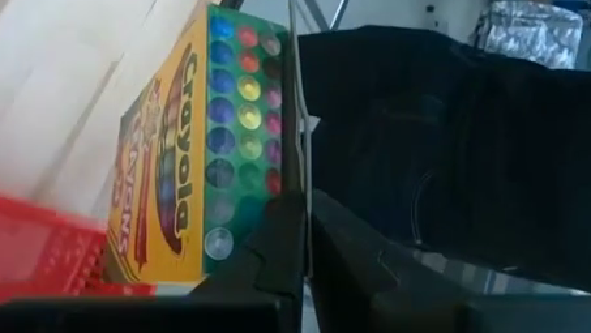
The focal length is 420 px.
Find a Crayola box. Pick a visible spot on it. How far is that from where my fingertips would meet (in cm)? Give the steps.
Where the fingertips would meet: pixel (306, 207), depth ≈ 11.0 cm
Crayola box: pixel (198, 149), depth ≈ 10.3 cm
Forward = object depth − fingertip depth = 10.3 − 11.0 = -0.7 cm
Right of the fingertips ≈ -2.7 cm
Down from the fingertips ≈ -1.5 cm
Distance = √(forward² + right² + down²) = √((-0.7)² + (-2.7)² + (-1.5)²) = 3.2 cm
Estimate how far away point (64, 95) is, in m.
0.245
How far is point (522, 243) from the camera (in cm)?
57.8
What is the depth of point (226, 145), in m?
0.101
